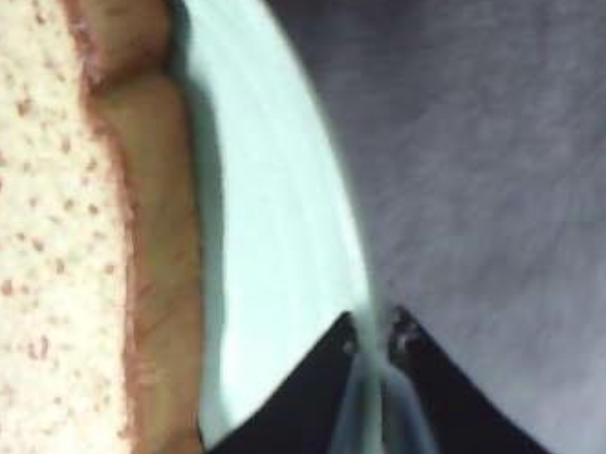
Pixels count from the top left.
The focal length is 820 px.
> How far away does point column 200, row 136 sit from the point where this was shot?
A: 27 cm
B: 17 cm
B
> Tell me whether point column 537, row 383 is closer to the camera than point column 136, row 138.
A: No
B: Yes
A
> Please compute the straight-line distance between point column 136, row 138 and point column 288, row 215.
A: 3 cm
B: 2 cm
A
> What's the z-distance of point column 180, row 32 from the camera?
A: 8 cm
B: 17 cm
B
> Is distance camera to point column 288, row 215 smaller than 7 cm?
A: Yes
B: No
B
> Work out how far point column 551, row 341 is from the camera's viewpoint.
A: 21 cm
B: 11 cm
A
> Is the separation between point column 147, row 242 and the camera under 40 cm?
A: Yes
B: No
A
